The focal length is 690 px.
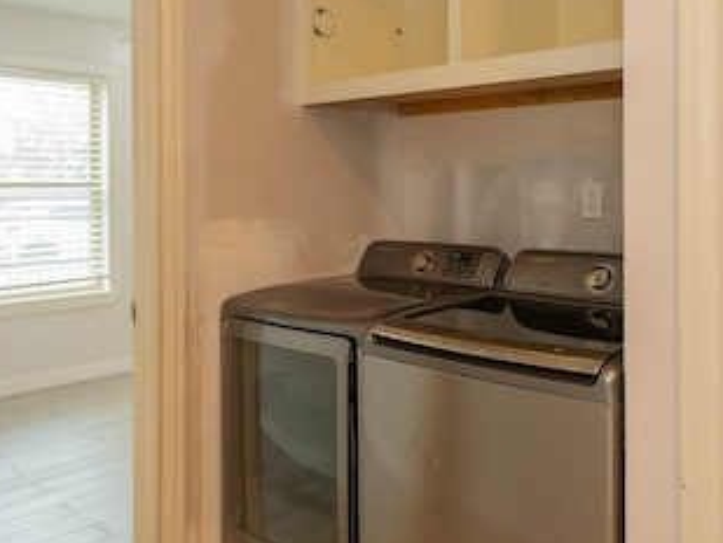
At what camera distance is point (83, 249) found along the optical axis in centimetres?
518

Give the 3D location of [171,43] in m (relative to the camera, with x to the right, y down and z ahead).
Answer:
(-0.52, -0.65, 1.98)

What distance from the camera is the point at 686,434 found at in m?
1.13

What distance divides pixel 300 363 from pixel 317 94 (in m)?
0.85

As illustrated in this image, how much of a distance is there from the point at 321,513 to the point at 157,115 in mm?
1166

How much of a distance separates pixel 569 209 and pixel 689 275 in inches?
38.9

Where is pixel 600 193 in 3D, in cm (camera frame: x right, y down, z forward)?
(71, -23, 196)

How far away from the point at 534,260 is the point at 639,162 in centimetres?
82

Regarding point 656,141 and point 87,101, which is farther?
point 87,101

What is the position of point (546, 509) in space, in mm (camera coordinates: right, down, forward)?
(366, 456, 1368)

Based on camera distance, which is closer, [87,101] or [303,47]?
[303,47]

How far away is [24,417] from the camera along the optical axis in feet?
14.4

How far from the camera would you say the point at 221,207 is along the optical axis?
7.08 ft

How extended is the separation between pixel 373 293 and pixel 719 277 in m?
1.17

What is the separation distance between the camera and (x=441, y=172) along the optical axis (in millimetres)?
2397

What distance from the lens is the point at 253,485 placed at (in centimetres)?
215

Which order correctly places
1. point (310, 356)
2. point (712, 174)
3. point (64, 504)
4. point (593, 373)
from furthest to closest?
point (64, 504) → point (310, 356) → point (593, 373) → point (712, 174)

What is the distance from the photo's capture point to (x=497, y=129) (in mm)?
2213

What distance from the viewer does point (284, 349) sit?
1.98 m

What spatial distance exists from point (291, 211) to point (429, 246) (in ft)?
1.53

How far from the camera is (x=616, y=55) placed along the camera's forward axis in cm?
142

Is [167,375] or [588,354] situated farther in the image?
[167,375]

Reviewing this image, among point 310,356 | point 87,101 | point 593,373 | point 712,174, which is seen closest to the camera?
point 712,174
